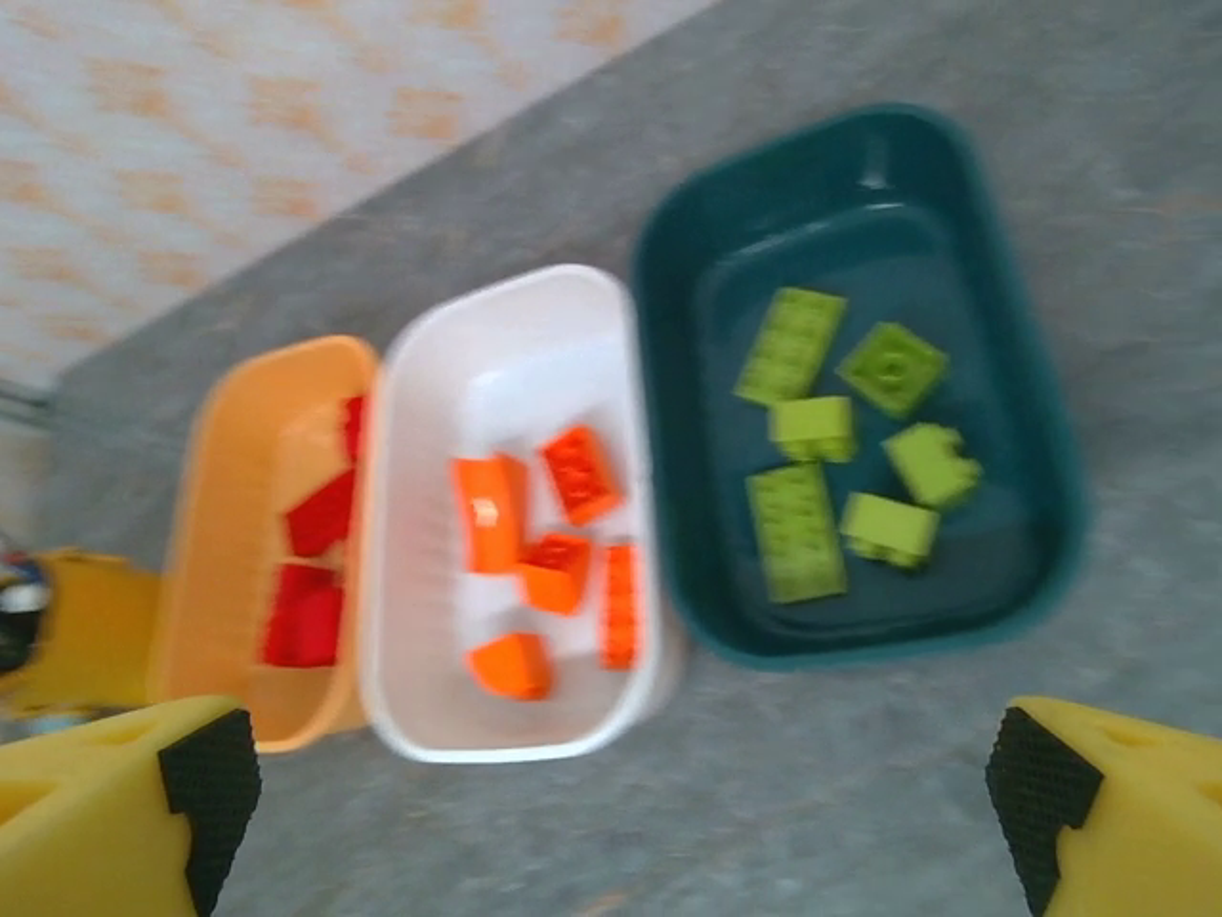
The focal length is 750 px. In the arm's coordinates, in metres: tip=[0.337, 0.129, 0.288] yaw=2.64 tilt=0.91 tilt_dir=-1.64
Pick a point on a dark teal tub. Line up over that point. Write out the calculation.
Dark teal tub: pixel (898, 213)
Going straight down, the gripper lands at: (925, 723)
Offset right in the picture: about 0.022 m, after correcting for the viewing angle (in raw pixels, the point is left of the landing spot)
Offset up in the picture: about 0.246 m
Picture right, in the arm's axes = (cos(yaw), sin(yaw)) = (cos(2.64), sin(2.64)) = (-0.877, 0.481)
Picture up, in the arm's axes = (-sin(yaw), cos(yaw)) = (-0.481, -0.877)
Move = offset right * picture right + offset up * picture up = 0.022 * (-0.877, 0.481) + 0.246 * (-0.481, -0.877) = (-0.138, -0.205) m
Target = tip + move = (0.337, 0.129) + (-0.138, -0.205) = (0.199, -0.076) m
Length of the move = sqrt((-0.138)^2 + (-0.205)^2) = 0.247 m
Lined up to begin with (within 0.02 m)? 0.247 >= 0.02, so no
